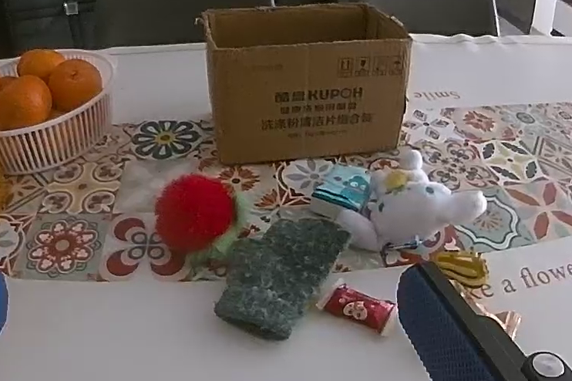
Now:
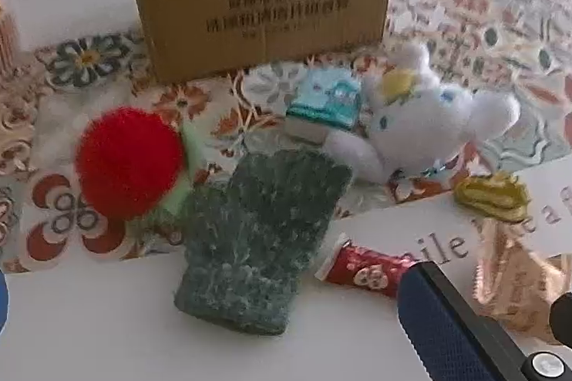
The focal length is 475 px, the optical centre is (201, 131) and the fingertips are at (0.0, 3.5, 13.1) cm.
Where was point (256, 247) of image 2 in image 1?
[277, 279]
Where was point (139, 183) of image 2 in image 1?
[201, 227]
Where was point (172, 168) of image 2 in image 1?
[226, 222]
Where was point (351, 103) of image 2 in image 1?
[361, 192]
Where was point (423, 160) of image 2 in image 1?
[407, 236]
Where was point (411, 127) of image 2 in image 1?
[400, 211]
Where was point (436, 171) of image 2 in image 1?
[416, 245]
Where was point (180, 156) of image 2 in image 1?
[232, 215]
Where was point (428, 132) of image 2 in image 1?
[412, 215]
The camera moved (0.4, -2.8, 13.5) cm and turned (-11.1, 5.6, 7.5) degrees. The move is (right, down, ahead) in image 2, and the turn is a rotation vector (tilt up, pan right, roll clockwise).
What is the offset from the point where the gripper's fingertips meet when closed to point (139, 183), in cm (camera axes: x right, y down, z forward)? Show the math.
Match in image 1: (201, 227)
Lens distortion: small
With the camera's turn undone = (201, 227) rotated by (11.1, -5.6, -7.5) degrees = (161, 136)
Shift in y = 136 - 183 = -47 px
Pixels from centre = 136 - 131 = 5 px
Depth = (focal length · move down - pixels from centre · move ahead) / shift = (475 · (-2.8) - 5 · 13.5) / (-47) = (-1330 - 67.5) / (-47) = -1397.5 / (-47) = 29.7 cm
Right of the camera = (x - centre x) · depth / focal length = (139 - 201) · 29.7 / 475 = -3.9 cm
Down from the camera = (y - centre y) · depth / focal length = (183 - 131) · 29.7 / 475 = 3.3 cm
Offset = (right, down, depth) - fingertips = (-3.9, 3.3, 29.7) - (0.0, 3.5, 13.1) = (-3.9, -0.2, 16.6) cm
Between the fingers? no
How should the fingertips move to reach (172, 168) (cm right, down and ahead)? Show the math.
Match in image 1: (226, 222)
Lens distortion: small
With the camera's turn undone = (226, 222) rotated by (11.1, -5.6, -7.5) degrees = (185, 128)
Shift in y = 128 - 168 = -40 px
Pixels from centre = 128 - 131 = -3 px
Depth = (focal length · move down - pixels from centre · move ahead) / shift = (475 · (-2.8) - (-3) · 13.5) / (-40) = (-1330 - (-40.5)) / (-40) = -1289.5 / (-40) = 32.2 cm
Right of the camera = (x - centre x) · depth / focal length = (172 - 201) · 32.2 / 475 = -2.0 cm
Down from the camera = (y - centre y) · depth / focal length = (168 - 131) · 32.2 / 475 = 2.5 cm
Offset = (right, down, depth) - fingertips = (-2.0, 2.5, 32.2) - (0.0, 3.5, 13.1) = (-2.0, -1.0, 19.1) cm
Between the fingers? no
